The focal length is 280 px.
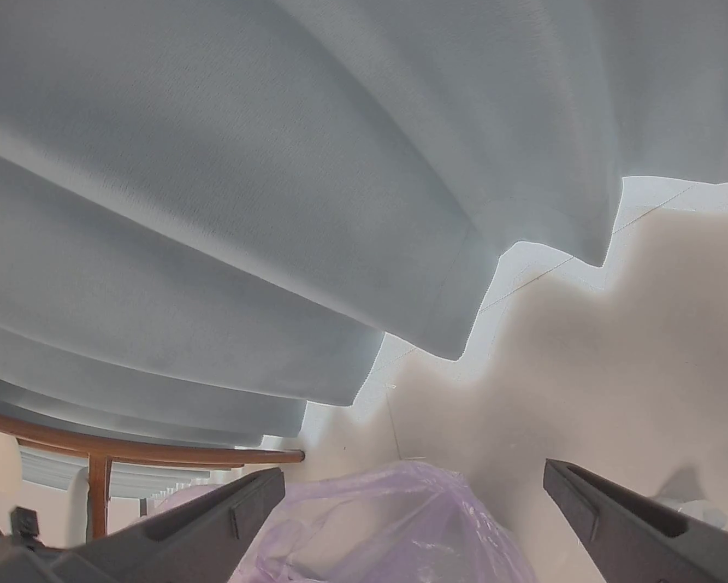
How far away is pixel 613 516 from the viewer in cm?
3.6

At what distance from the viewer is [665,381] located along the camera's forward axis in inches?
7.01

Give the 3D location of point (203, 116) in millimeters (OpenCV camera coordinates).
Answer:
(-98, -105, 149)

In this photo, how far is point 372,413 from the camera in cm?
46.4

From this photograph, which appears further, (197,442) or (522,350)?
(197,442)

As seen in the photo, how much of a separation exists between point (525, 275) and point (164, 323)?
45.1 centimetres

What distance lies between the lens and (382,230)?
0.25 meters

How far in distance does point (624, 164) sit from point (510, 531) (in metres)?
0.47

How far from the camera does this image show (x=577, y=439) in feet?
0.74

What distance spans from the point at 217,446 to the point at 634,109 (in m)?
0.78

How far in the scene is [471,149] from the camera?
23.1 centimetres

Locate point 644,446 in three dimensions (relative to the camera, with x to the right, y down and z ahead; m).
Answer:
(0.283, 0.151, 0.169)

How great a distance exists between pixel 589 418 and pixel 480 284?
8.65 inches

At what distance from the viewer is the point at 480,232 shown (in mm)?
333

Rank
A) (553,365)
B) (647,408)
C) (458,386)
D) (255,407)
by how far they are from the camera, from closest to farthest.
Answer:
(647,408) < (553,365) < (458,386) < (255,407)

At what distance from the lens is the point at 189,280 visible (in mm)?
286

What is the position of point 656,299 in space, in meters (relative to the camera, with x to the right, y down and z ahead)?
(0.325, -0.004, 0.213)

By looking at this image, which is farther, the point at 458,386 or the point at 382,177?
the point at 458,386

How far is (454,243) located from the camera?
1.019 feet

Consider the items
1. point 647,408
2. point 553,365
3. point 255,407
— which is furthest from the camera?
point 255,407

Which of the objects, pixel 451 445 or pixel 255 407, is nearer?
pixel 451 445

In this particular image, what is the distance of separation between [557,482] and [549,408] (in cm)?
26.1

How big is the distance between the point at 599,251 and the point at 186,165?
1.226 ft
